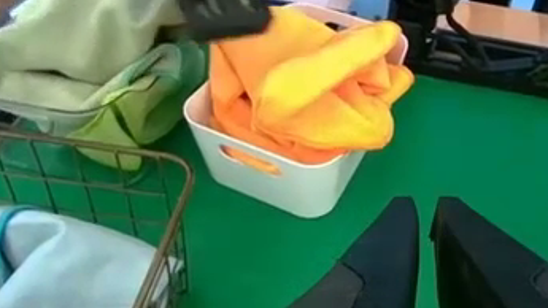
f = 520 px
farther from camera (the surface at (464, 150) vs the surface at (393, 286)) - The surface at (464, 150).
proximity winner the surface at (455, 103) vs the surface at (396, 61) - The surface at (396, 61).
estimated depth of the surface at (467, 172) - 18.6 inches.
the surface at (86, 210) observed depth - 18.5 inches.
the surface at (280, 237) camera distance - 17.3 inches.
